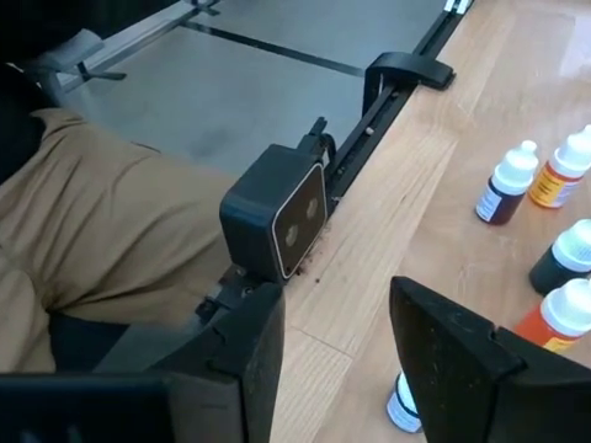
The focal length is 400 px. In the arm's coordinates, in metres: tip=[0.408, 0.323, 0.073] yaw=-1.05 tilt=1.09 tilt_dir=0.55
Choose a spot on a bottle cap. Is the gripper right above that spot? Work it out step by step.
Bottle cap: pixel (578, 151)
Going straight down, the gripper lands at: (335, 385)
Gap right in the picture ≈ 0.121 m
Gap up in the picture ≈ 0.095 m
Picture right, in the arm's axes = (cos(yaw), sin(yaw)) = (cos(-1.05), sin(-1.05)) = (0.498, -0.867)
Picture up, in the arm's axes = (-sin(yaw), cos(yaw)) = (0.867, 0.498)
Move = gap right · picture right + gap up · picture up = 0.121 · (0.498, -0.867) + 0.095 · (0.867, 0.498) = (0.143, -0.058) m
Goal = tip + move = (0.408, 0.323) + (0.143, -0.058) = (0.551, 0.265) m
Length of the move = √(0.143² + (-0.058)²) = 0.154 m
Lined up (within 0.02 m)? 0.154 ≥ 0.02, so no
